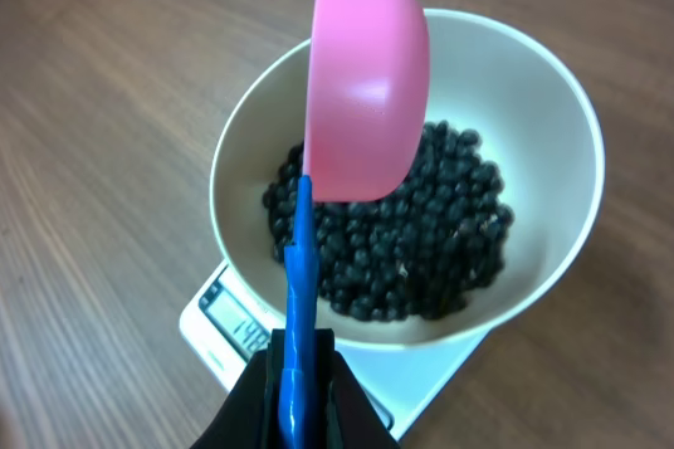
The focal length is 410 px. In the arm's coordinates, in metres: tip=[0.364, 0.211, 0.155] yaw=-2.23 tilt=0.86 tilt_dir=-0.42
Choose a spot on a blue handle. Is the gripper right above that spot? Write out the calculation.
Blue handle: pixel (297, 388)
Where the gripper would land: (299, 371)
Gap right in the image: about 0.007 m
Gap up in the image: about -0.004 m
Image right, in the arm's axes = (cos(yaw), sin(yaw)) = (cos(-2.23), sin(-2.23)) = (-0.612, -0.790)
Image up, in the arm's axes = (-sin(yaw), cos(yaw)) = (0.790, -0.612)
Move = gap right * image right + gap up * image up = 0.007 * (-0.612, -0.790) + (-0.004) * (0.790, -0.612) = (-0.007, -0.003) m
Goal = tip + move = (0.364, 0.211) + (-0.007, -0.003) = (0.357, 0.208) m
Distance to move = sqrt((-0.007)^2 + (-0.003)^2) = 0.008 m
Lined up (within 0.02 m)? 0.008 < 0.02, so yes
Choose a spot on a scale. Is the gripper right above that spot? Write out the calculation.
Scale: pixel (226, 323)
Where the gripper would land: (299, 371)
Gap right in the image: about -0.091 m
Gap up in the image: about 0.038 m
Image right, in the arm's axes = (cos(yaw), sin(yaw)) = (cos(-2.23), sin(-2.23)) = (-0.612, -0.790)
Image up, in the arm's axes = (-sin(yaw), cos(yaw)) = (0.790, -0.612)
Move = gap right * image right + gap up * image up = -0.091 * (-0.612, -0.790) + 0.038 * (0.790, -0.612) = (0.086, 0.049) m
Goal = tip + move = (0.364, 0.211) + (0.086, 0.049) = (0.450, 0.260) m
Distance to move = sqrt(0.086^2 + 0.049^2) = 0.099 m
Lined up (within 0.02 m)? 0.099 >= 0.02, so no
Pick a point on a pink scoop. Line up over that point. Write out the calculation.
Pink scoop: pixel (370, 48)
Where the gripper would land: (299, 371)
Gap right in the image: about 0.024 m
Gap up in the image: about 0.078 m
Image right, in the arm's axes = (cos(yaw), sin(yaw)) = (cos(-2.23), sin(-2.23)) = (-0.612, -0.790)
Image up, in the arm's axes = (-sin(yaw), cos(yaw)) = (0.790, -0.612)
Move = gap right * image right + gap up * image up = 0.024 * (-0.612, -0.790) + 0.078 * (0.790, -0.612) = (0.047, -0.067) m
Goal = tip + move = (0.364, 0.211) + (0.047, -0.067) = (0.411, 0.144) m
Distance to move = sqrt(0.047^2 + (-0.067)^2) = 0.082 m
Lined up to begin with (within 0.02 m)? 0.082 >= 0.02, so no
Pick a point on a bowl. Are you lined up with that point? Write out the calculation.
Bowl: pixel (507, 92)
Where the gripper would land: (299, 371)
Gap right in the image: about 0.082 m
Gap up in the image: about 0.131 m
Image right, in the arm's axes = (cos(yaw), sin(yaw)) = (cos(-2.23), sin(-2.23)) = (-0.612, -0.790)
Image up, in the arm's axes = (-sin(yaw), cos(yaw)) = (0.790, -0.612)
Move = gap right * image right + gap up * image up = 0.082 * (-0.612, -0.790) + 0.131 * (0.790, -0.612) = (0.053, -0.145) m
Goal = tip + move = (0.364, 0.211) + (0.053, -0.145) = (0.417, 0.066) m
Distance to move = sqrt(0.053^2 + (-0.145)^2) = 0.154 m
Lined up (within 0.02 m)? 0.154 >= 0.02, so no
